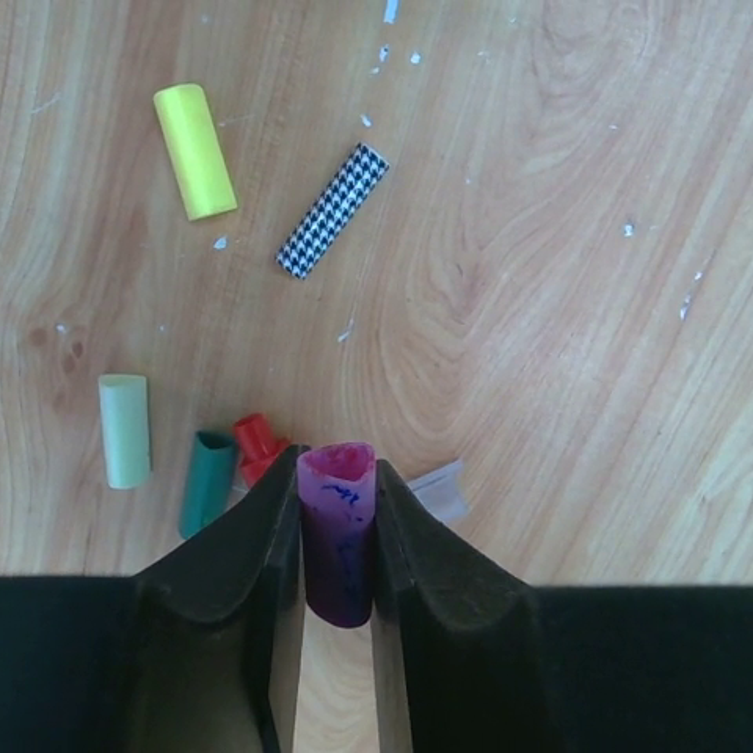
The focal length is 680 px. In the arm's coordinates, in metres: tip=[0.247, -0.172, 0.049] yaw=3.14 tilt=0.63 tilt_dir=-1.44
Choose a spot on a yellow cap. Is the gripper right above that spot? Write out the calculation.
Yellow cap: at (181, 101)
Where the gripper would land: (334, 467)
Gap right in the picture ≈ -0.039 m
Gap up in the picture ≈ 0.080 m
Picture right, in the arm's axes = (cos(yaw), sin(yaw)) = (cos(3.14), sin(3.14)) = (-1.000, 0.002)
Picture up, in the arm's axes = (-sin(yaw), cos(yaw)) = (-0.002, -1.000)
Move = gap right × picture right + gap up × picture up = -0.039 × (-1.000, 0.002) + 0.080 × (-0.002, -1.000) = (0.039, -0.080) m
New position = tip + move = (0.247, -0.172) + (0.039, -0.080) = (0.286, -0.252) m
Distance to move = √(0.039² + (-0.080)²) = 0.089 m
Lined up (within 0.02 m)? 0.089 ≥ 0.02, so no
